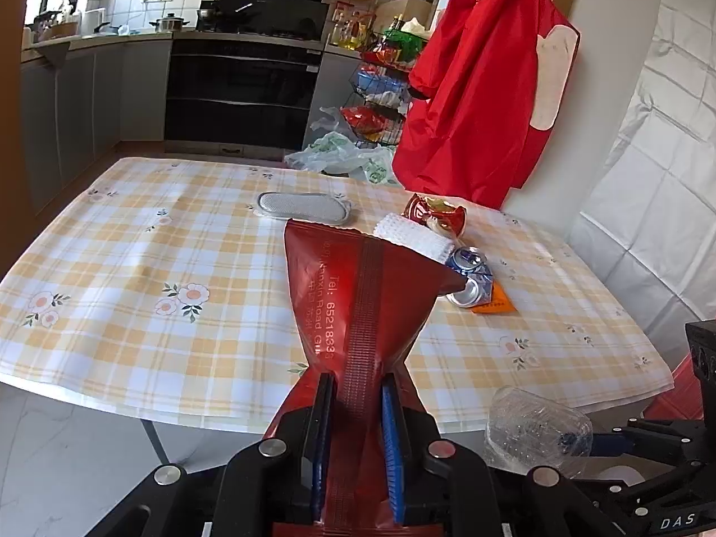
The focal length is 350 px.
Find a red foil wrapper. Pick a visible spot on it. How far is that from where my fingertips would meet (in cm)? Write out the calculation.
Where the fingertips would meet: at (354, 383), depth ~ 13.1 cm
Red foil wrapper: at (420, 209), depth ~ 55.7 cm
Ahead = object depth - fingertip depth = 55.7 - 13.1 = 42.6 cm
Right of the fingertips ~ 11.0 cm
Down from the fingertips ~ -17.3 cm
Distance = sqrt(ahead**2 + right**2 + down**2) = sqrt(42.6**2 + 11.0**2 + (-17.3)**2) = 47.3 cm
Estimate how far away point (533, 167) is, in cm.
73.3
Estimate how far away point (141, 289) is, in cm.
35.7
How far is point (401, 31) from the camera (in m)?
1.116
